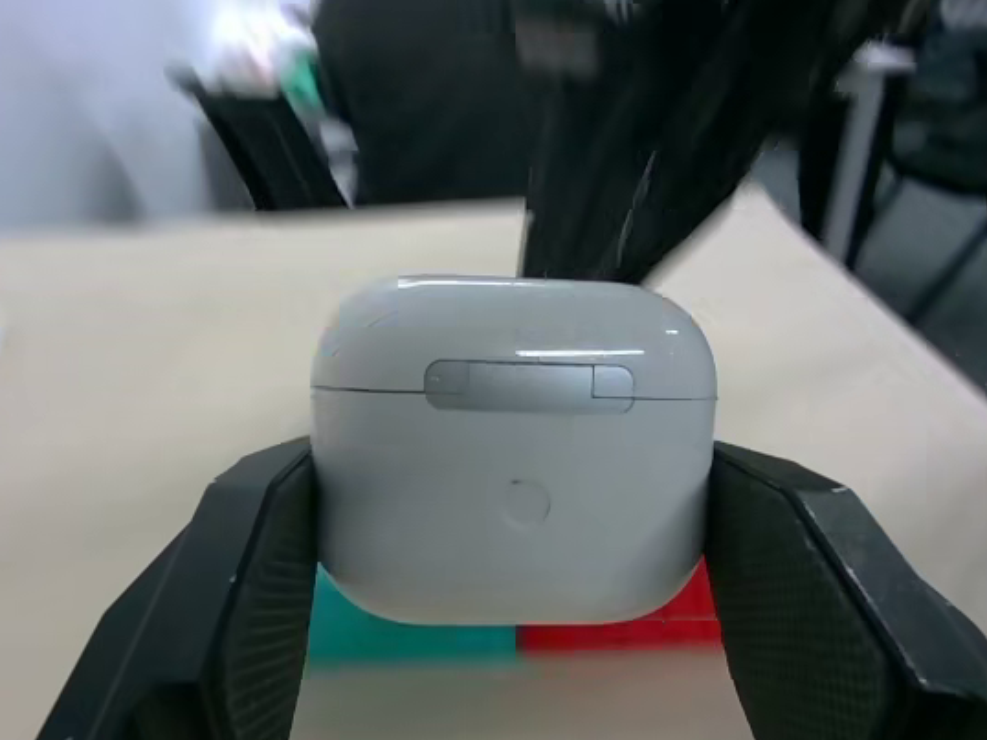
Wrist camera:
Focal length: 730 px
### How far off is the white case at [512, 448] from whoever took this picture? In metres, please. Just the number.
0.090

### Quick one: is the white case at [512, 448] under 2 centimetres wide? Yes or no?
no

